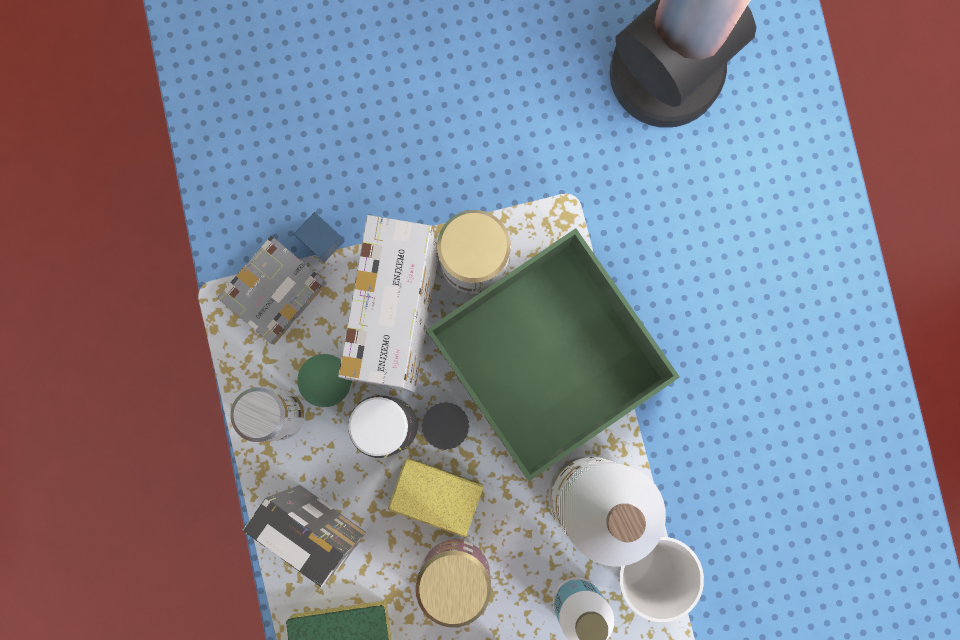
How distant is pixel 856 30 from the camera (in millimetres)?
2214

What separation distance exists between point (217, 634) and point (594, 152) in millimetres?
1317

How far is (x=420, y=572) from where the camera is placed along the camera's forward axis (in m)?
1.10

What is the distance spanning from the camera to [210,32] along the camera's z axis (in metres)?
1.25

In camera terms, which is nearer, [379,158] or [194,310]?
[379,158]

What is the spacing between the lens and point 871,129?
2197 millimetres

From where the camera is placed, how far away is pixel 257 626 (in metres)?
2.11

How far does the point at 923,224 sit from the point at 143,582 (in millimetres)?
1644

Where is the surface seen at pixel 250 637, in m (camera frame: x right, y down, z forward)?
(-0.431, 0.596, 2.109)

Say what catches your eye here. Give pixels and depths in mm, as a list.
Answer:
- box (390, 304): 1032 mm
- can (473, 250): 1122 mm

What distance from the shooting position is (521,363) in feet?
4.00

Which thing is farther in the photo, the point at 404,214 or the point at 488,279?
the point at 404,214

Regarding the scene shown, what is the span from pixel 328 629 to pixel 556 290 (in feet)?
1.42

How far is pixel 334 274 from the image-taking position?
123.1 centimetres

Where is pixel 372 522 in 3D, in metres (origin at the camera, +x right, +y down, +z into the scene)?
(-0.116, 0.218, 1.207)

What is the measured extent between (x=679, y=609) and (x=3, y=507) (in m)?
1.49

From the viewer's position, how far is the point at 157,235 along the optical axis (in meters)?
2.18

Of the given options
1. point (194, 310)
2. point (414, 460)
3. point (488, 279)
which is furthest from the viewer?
point (194, 310)
